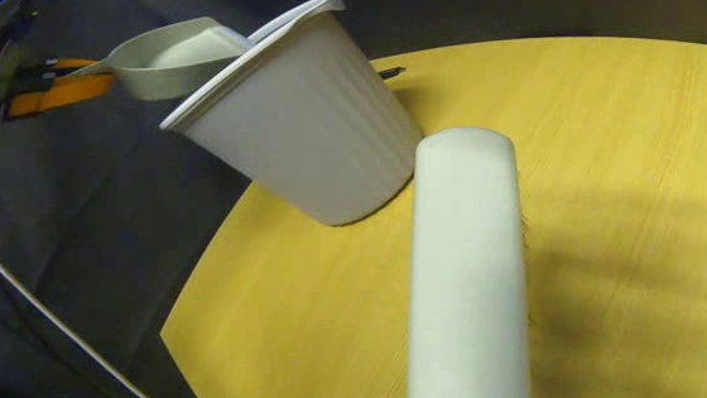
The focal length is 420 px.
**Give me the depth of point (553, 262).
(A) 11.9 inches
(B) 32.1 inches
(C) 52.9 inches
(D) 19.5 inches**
A

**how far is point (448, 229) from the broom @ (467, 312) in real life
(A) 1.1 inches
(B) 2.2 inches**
A

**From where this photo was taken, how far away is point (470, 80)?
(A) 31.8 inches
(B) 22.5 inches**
B

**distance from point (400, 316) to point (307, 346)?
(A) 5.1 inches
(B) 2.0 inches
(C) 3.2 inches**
A

